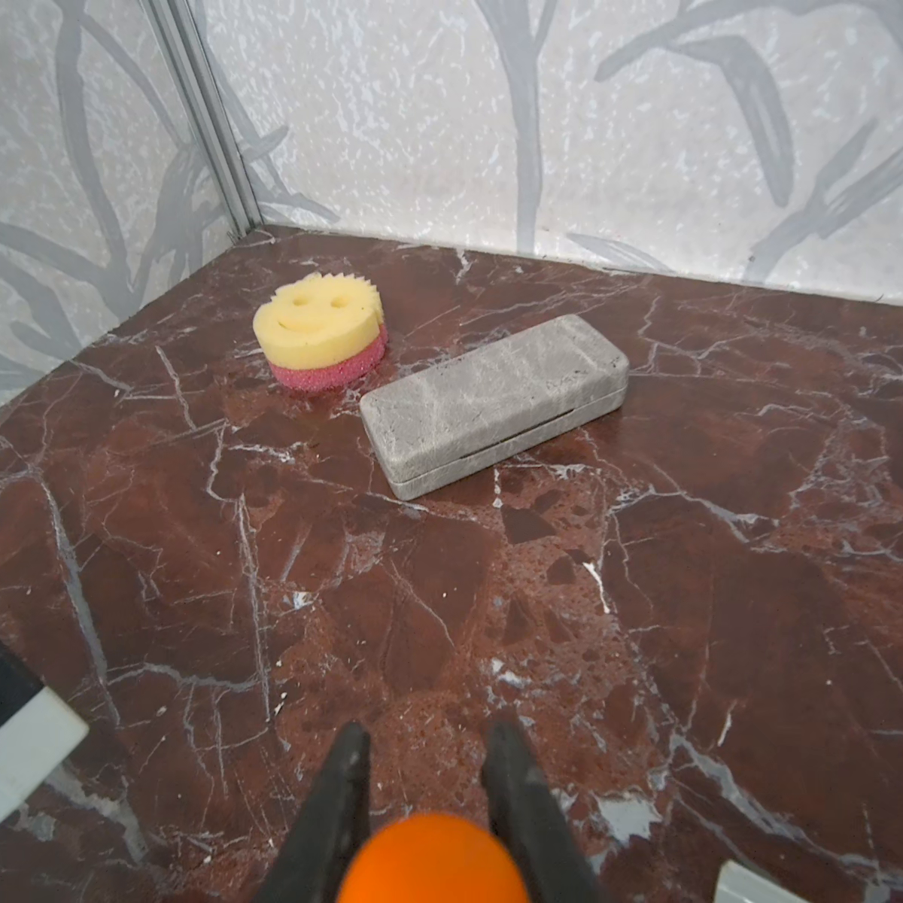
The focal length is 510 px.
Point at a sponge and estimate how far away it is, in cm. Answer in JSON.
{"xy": [322, 336], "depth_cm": 36.8}
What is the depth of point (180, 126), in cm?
59.4
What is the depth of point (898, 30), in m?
0.308
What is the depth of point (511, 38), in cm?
41.4
